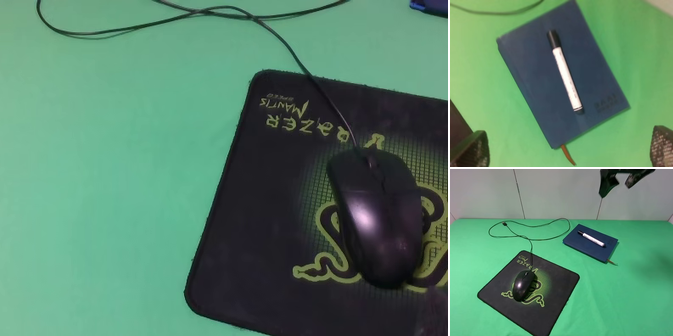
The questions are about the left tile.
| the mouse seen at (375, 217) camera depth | 35.9 cm |
